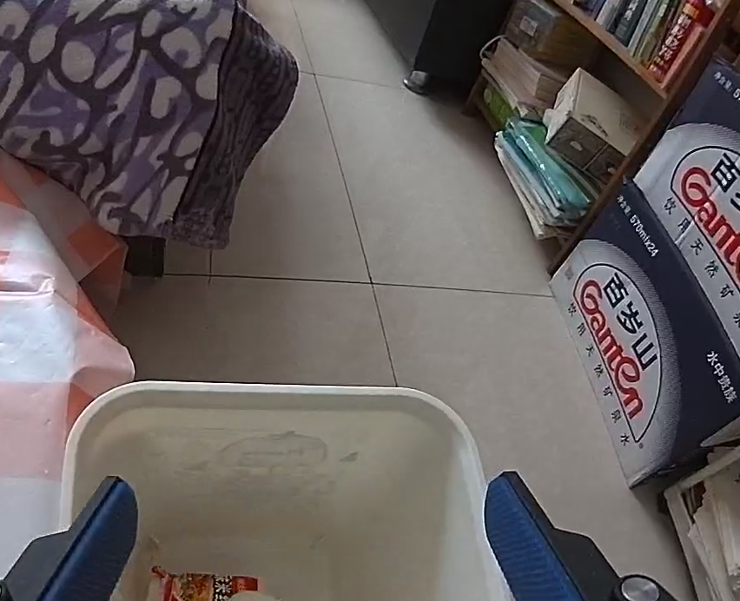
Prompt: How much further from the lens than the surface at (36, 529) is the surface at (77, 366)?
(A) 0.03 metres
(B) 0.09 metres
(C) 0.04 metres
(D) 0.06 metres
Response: D

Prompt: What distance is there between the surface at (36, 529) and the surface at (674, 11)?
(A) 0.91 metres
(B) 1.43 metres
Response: A

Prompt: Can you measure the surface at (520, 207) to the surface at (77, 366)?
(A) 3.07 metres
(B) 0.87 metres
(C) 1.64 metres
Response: B

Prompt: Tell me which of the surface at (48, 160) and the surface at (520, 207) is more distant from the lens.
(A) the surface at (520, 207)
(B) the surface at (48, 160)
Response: A

